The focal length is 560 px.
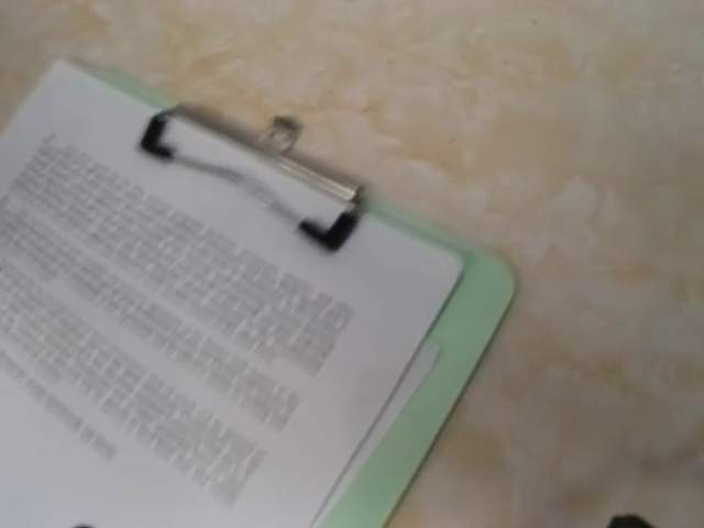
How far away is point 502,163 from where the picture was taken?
0.206 meters

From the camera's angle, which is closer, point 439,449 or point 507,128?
point 439,449

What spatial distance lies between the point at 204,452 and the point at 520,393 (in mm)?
107

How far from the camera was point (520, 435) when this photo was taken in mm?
173

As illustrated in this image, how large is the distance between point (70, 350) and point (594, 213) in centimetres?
20.2

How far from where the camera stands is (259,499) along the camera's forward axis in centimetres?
17.4

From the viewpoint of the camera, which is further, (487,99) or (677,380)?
(487,99)

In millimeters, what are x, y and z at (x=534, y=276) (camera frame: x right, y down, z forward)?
(66, 4, 190)

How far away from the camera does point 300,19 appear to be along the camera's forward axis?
242 mm

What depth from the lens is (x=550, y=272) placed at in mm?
190

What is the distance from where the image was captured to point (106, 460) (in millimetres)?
183

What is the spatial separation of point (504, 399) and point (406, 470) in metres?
0.039

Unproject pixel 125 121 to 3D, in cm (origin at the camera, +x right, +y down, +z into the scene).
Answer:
(-9.6, -6.2, 23.1)

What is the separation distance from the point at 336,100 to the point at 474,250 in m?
0.085

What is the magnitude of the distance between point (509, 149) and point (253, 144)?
0.330ft

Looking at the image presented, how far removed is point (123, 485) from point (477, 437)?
12.2cm

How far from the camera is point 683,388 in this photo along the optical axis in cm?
17.1

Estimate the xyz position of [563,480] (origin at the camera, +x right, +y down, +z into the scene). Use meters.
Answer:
(0.070, 0.069, 0.167)

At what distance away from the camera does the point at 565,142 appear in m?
0.206

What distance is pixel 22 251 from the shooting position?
21.7cm
